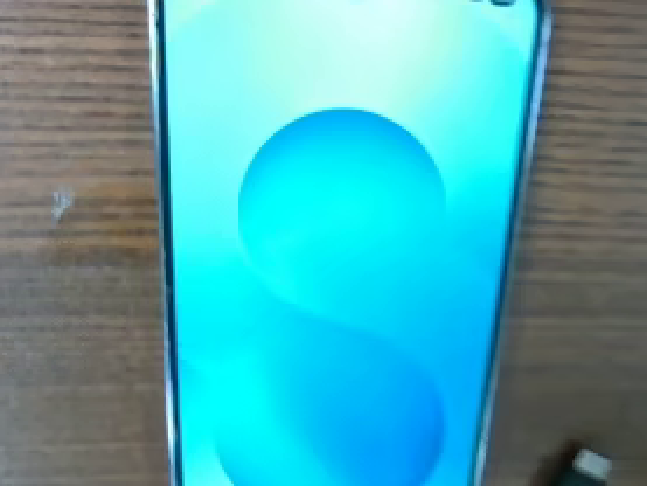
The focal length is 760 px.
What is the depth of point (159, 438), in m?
0.175
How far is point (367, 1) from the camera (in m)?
0.136
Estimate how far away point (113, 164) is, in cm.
14.8
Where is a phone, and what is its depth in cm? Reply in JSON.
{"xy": [349, 66], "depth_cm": 13.9}
